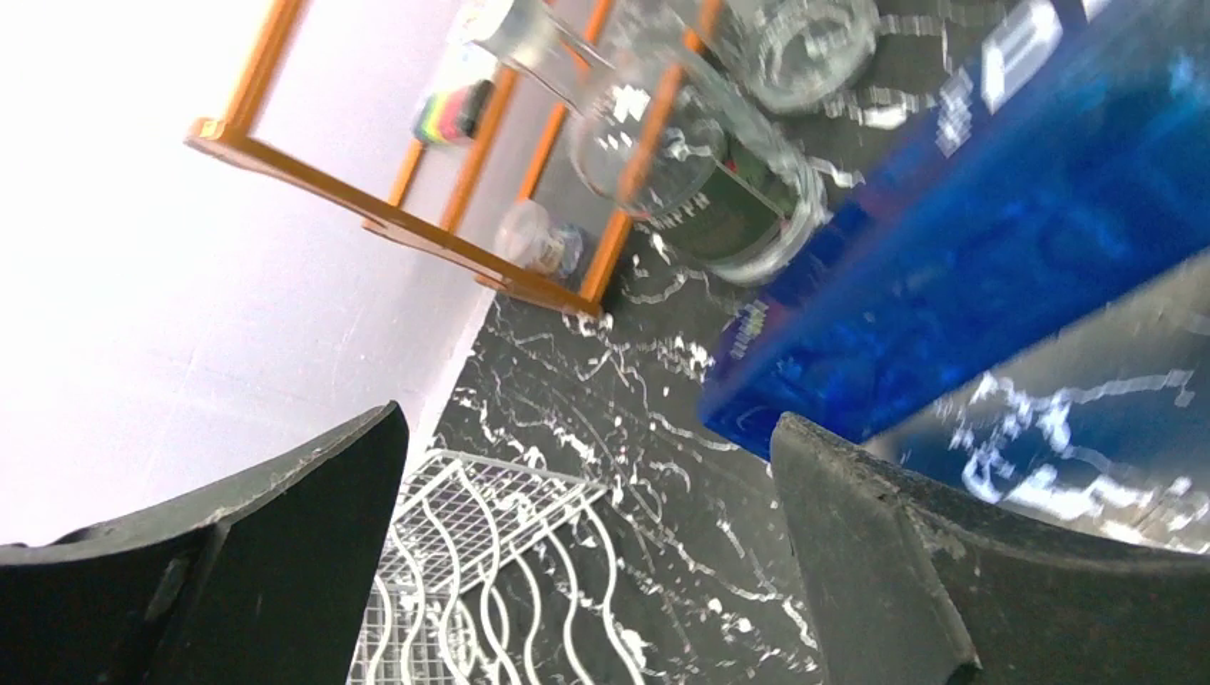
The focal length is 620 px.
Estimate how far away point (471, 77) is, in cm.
45.8
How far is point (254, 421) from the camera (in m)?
0.597
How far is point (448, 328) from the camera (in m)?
0.678
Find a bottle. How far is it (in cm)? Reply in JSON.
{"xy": [1030, 207], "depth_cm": 15.0}
